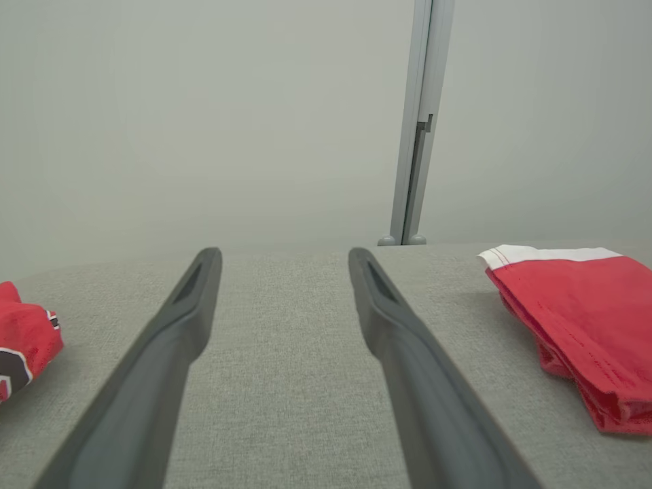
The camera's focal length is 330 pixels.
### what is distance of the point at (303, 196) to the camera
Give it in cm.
Its depth is about 69.7 centimetres.

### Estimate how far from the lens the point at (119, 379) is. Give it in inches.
Approximately 2.4 inches.

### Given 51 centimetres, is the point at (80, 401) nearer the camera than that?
yes

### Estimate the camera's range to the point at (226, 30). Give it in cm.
Maybe 54.3 centimetres.

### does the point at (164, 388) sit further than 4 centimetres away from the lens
yes

